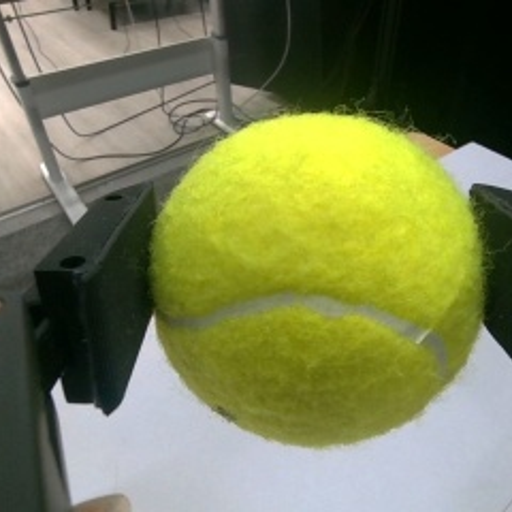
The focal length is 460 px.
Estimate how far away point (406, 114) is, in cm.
159.4
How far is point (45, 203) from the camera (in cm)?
170.9
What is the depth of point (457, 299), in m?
0.089
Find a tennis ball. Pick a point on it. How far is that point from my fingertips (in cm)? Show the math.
Where the fingertips would meet: pixel (301, 235), depth ≈ 10.8 cm
Tennis ball: pixel (316, 263), depth ≈ 8.1 cm
Forward = object depth − fingertip depth = 8.1 − 10.8 = -2.7 cm
Right of the fingertips ≈ 0.2 cm
Down from the fingertips ≈ 0.6 cm
Distance = √(forward² + right² + down²) = √((-2.7)² + 0.2² + 0.6²) = 2.8 cm
